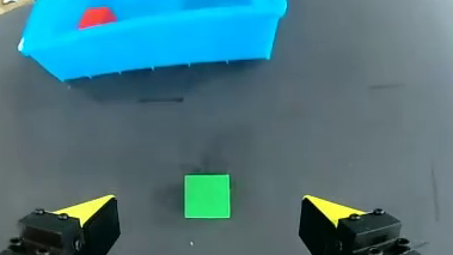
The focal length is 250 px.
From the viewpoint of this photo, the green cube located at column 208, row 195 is 15.7 cm away.
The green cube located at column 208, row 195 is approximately 3.1 cm in width.
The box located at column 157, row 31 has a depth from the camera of 17.5 cm.
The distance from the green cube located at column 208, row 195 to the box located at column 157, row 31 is 12.0 cm.
